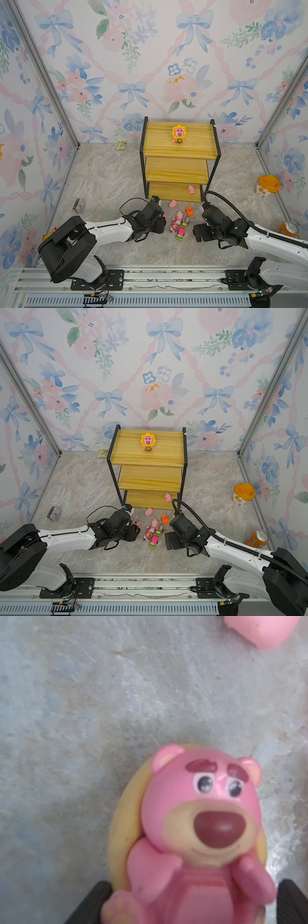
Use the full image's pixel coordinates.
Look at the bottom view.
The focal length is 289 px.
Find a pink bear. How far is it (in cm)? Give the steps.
Location: (204, 831)
Edges: (137, 841), (275, 888)
Apparent span = √((275 - 137)² + (888 - 841)²) = 146 px
Real span ≈ 4.1 cm
Distance = focal length × real span / apparent span = 289 × 4.1 / 146 = 8.1 cm
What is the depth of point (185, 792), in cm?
7.9
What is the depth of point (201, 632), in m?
0.123
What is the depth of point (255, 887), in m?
0.080
